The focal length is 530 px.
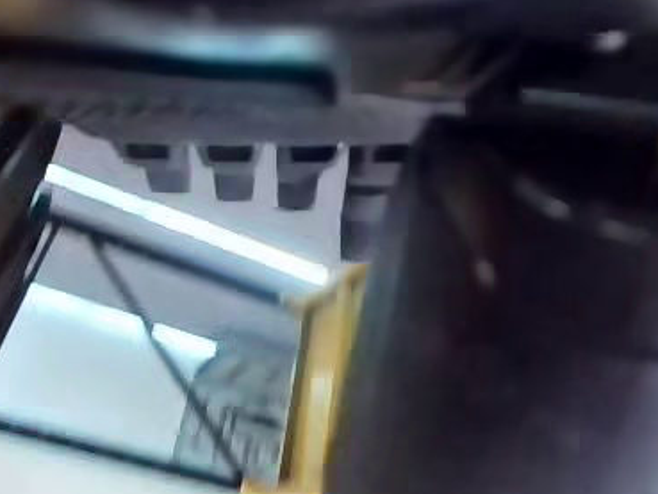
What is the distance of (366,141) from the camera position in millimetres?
76

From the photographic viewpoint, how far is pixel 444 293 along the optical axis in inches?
2.04

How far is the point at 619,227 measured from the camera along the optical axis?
0.046 m

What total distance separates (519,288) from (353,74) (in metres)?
0.026

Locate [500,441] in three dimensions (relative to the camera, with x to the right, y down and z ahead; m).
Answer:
(0.015, 0.018, 0.050)

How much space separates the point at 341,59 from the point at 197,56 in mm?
14

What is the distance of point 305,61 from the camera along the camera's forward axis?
0.053m

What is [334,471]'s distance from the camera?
0.217 ft

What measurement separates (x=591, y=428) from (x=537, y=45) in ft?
0.115

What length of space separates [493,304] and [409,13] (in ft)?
0.088

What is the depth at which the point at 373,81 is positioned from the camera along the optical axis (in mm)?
56

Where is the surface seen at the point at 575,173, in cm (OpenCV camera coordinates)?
(2.1, -0.6, 5.0)

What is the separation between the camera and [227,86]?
57 millimetres

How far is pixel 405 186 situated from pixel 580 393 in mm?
25

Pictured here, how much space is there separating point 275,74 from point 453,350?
0.106 ft

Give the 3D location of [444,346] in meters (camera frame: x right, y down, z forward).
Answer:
(0.011, 0.010, 0.052)

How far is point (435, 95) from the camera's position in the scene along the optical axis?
5.7 cm

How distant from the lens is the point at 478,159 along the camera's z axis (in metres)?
0.050
